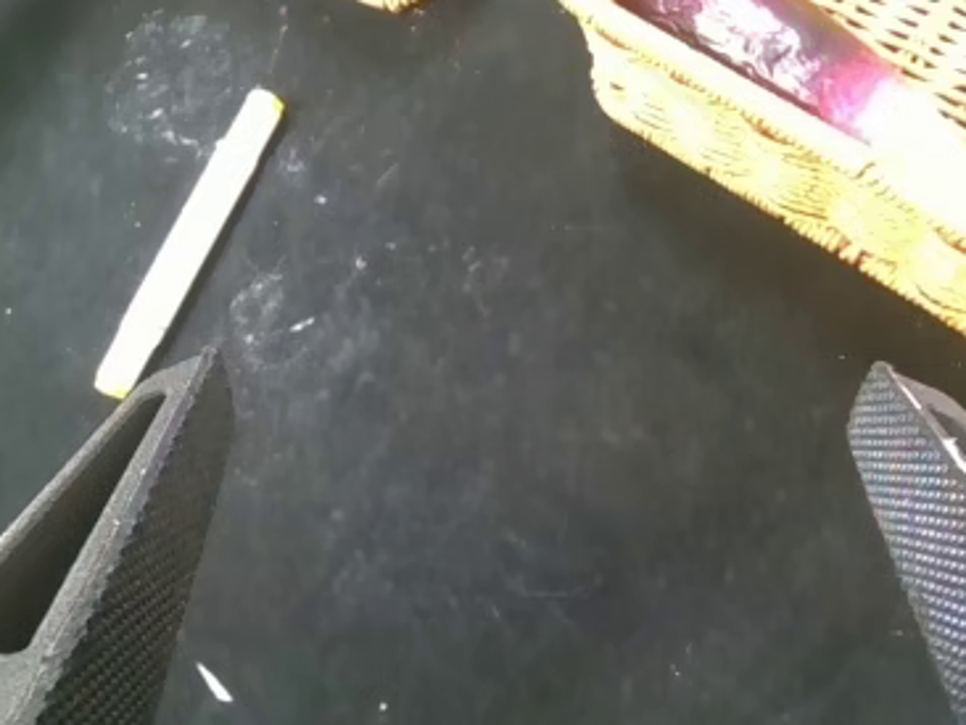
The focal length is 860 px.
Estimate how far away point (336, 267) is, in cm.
36.4
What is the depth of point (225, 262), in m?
0.387
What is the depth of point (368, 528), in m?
0.331
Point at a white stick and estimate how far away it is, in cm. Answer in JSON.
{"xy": [238, 148], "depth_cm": 39.2}
